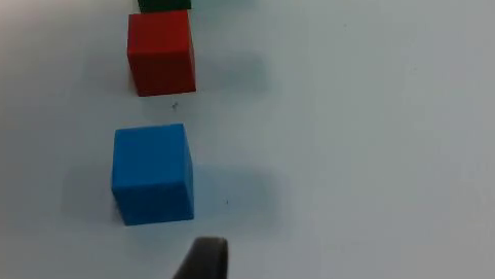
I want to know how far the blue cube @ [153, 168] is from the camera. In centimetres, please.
41.7

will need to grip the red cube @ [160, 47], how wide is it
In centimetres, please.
5.0

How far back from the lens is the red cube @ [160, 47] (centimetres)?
49.3

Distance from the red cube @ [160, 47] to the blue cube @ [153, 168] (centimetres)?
11.7

